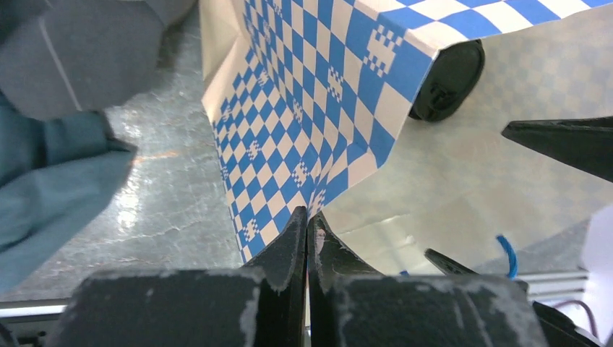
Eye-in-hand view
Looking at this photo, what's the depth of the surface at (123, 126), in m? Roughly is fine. Its depth is about 0.32 metres.
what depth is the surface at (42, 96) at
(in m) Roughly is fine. It's 0.21 metres away.
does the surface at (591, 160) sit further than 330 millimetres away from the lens nope
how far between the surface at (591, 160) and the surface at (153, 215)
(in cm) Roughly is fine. It's about 37 centimetres.
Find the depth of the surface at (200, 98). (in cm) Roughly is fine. It's roughly 34 centimetres from the lens.
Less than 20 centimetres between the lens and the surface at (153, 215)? nope
